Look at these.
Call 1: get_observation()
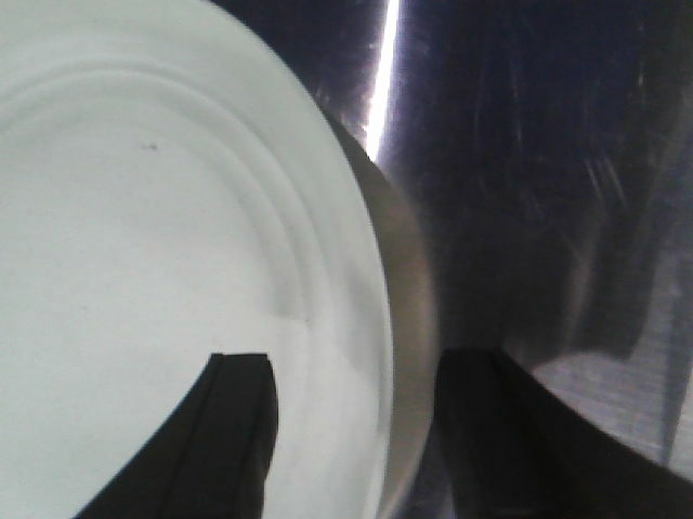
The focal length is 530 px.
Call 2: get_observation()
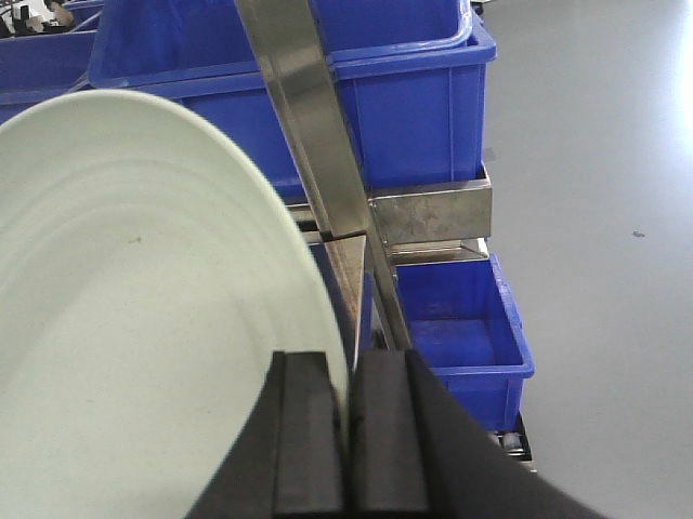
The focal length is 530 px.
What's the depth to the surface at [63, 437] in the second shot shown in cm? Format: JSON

{"estimate_cm": 16.7}

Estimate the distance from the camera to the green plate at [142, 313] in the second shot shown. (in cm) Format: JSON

{"estimate_cm": 16.0}

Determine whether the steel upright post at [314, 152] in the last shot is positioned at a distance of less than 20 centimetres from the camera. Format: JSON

{"estimate": false}

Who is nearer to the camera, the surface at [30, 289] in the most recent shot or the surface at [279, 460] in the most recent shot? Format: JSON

{"estimate": "surface at [279, 460] in the most recent shot"}

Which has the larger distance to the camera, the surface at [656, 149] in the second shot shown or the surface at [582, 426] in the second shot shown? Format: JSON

{"estimate": "surface at [656, 149] in the second shot shown"}

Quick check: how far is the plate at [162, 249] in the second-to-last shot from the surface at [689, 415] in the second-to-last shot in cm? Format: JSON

{"estimate_cm": 15.0}

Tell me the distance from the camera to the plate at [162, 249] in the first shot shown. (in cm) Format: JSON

{"estimate_cm": 16.9}

